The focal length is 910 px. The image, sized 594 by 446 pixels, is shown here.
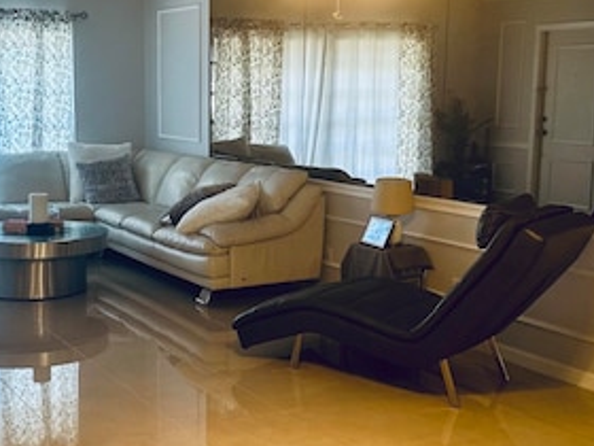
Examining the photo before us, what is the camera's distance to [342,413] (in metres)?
4.16

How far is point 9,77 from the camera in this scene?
777 centimetres

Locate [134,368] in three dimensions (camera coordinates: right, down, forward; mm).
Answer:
(-849, 758, 4683)

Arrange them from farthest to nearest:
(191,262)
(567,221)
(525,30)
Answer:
(191,262) → (525,30) → (567,221)

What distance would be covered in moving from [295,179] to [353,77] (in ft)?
2.60

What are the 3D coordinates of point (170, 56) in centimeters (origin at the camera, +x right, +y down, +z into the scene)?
(-114, -150, 811)

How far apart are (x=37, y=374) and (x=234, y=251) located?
1.80m

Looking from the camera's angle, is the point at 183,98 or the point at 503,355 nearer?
the point at 503,355

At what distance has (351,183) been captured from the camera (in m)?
6.26

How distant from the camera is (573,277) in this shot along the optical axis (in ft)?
15.2

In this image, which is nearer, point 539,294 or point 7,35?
point 539,294

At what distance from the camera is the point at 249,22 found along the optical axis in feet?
22.9

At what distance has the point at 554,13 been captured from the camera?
4.70 metres

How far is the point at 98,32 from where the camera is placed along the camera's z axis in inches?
327

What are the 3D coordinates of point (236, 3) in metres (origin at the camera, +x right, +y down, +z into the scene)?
(-0.48, -1.72, 7.09)

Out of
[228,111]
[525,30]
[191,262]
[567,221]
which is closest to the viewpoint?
[567,221]

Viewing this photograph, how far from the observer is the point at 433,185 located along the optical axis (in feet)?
18.0

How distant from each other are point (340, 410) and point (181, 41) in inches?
181

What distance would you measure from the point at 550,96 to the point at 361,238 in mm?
1602

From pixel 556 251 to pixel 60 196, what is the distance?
4.93 meters

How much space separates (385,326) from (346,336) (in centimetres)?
22

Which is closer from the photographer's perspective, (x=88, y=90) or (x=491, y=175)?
(x=491, y=175)

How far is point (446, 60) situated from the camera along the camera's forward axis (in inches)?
212
